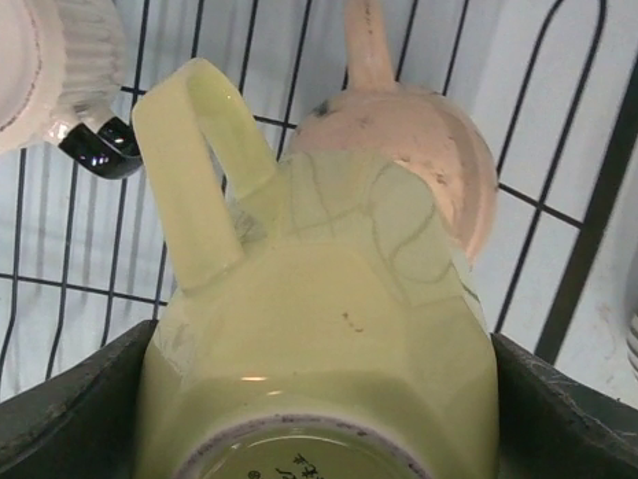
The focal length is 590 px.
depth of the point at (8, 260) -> 35.7 cm
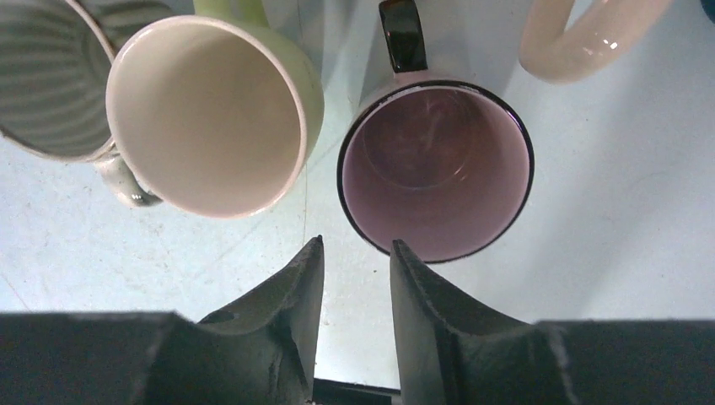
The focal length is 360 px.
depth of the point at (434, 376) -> 6.8 cm
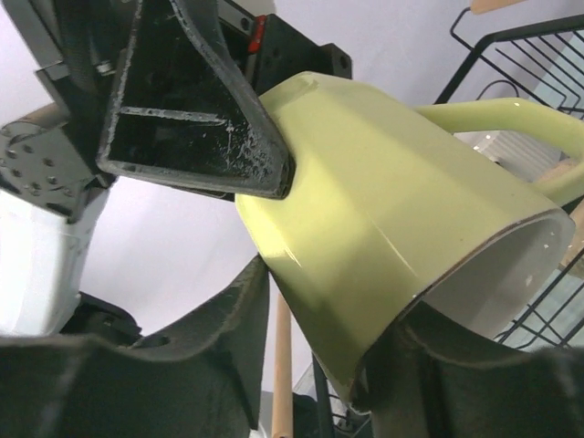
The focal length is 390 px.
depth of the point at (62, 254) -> 32.6 cm
